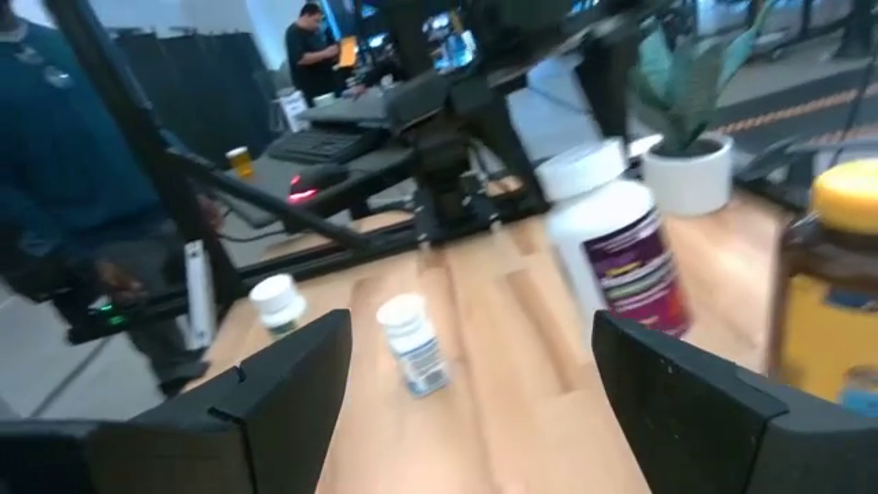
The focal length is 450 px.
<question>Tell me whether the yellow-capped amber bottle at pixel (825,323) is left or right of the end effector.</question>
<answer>From what I can see, right.</answer>
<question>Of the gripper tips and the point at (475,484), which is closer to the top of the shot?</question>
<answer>The gripper tips are closer to the top edge than the point at (475,484).</answer>
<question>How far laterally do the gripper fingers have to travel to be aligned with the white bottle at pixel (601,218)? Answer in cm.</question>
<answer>7.9 cm right, more or less.</answer>
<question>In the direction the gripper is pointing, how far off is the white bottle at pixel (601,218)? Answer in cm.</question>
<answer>13.7 cm along the approach axis.</answer>
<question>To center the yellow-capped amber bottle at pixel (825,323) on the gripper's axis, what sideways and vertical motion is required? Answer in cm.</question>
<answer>It's 17.1 cm right and 4.8 cm down.</answer>
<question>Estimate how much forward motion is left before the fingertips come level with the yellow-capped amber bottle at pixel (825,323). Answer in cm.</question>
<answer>Approx. 8.5 cm.</answer>
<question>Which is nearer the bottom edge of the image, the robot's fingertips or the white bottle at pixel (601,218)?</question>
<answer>The robot's fingertips are closer to the bottom edge than the white bottle at pixel (601,218).</answer>
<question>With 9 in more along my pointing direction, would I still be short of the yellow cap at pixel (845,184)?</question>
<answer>Nope.</answer>
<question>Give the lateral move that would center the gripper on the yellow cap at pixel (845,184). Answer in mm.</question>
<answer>I'd say 174 mm right.</answer>
